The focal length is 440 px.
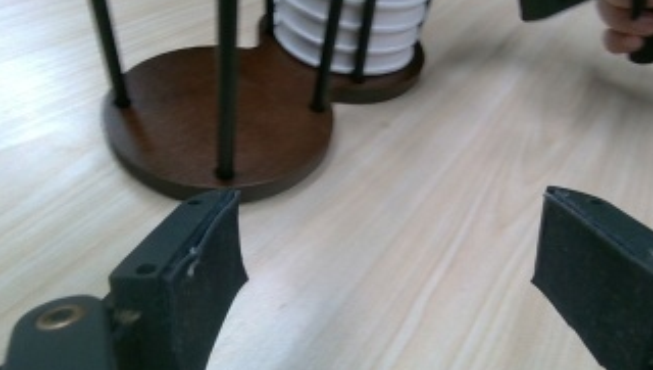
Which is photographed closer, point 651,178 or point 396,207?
point 396,207

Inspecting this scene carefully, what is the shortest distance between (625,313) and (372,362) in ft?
0.328

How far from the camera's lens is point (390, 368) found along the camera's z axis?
15.5 cm

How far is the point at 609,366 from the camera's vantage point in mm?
75

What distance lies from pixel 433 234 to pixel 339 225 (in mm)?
43

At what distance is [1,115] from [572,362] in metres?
0.265

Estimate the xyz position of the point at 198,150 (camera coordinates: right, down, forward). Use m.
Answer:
(-0.055, -0.015, 0.195)

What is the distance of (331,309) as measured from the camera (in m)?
0.166

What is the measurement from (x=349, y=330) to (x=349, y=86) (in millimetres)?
136

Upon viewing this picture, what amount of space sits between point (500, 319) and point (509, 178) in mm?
86

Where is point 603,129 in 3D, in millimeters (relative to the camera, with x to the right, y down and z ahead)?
(182, -36, 281)

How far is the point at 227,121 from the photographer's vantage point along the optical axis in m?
0.162

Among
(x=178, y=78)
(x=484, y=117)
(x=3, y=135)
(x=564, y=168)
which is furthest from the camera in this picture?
(x=484, y=117)

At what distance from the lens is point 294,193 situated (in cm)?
20.2

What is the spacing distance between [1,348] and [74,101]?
0.401 ft

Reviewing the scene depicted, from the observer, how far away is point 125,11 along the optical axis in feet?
0.924

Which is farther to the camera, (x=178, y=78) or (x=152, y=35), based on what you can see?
(x=152, y=35)

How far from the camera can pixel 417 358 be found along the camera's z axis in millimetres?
158

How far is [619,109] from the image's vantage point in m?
0.302

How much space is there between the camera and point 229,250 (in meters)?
0.097

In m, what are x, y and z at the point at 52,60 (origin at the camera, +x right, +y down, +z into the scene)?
(-0.143, -0.065, 0.237)

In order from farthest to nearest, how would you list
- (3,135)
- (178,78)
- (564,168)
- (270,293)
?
(564,168), (178,78), (3,135), (270,293)
